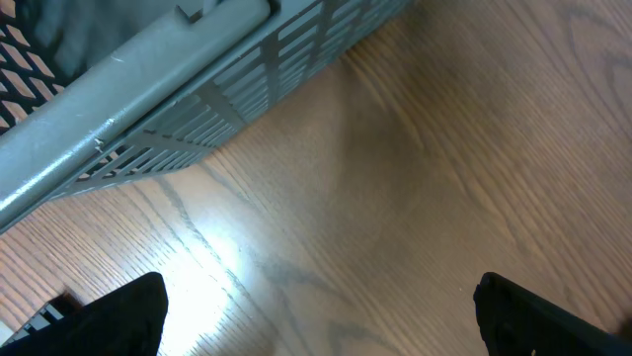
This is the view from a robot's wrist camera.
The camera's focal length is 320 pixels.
How far from the camera would you say the surface at <173, 22> is?
A. 5.6 cm B. 10.5 cm C. 2.9 cm
=> B
How far into the scene is the surface at <78, 114>, counting from the camera?
A. 18.2 cm B. 10.4 cm C. 31.7 cm D. 55.3 cm
=> B
Is the surface at <283, 327> or is the surface at <259, 101> the farther one from the camera?
A. the surface at <259, 101> B. the surface at <283, 327>
=> B
So how far away from us is the surface at <212, 318> in this picture?
A. 76.6 cm B. 166.0 cm C. 16.3 cm D. 35.4 cm
=> D
How far away does the surface at <247, 317> sit from the point where this was shot?
A. 18.8 cm B. 35.7 cm C. 127.6 cm D. 67.5 cm
=> B
Is the camera more than 30 cm away from the surface at <457, 105>?
A. Yes B. No
=> A
Compute the norm of the vector from the surface at <283, 327> to the surface at <247, 317>.
A. 6.3 cm B. 4.2 cm
=> B
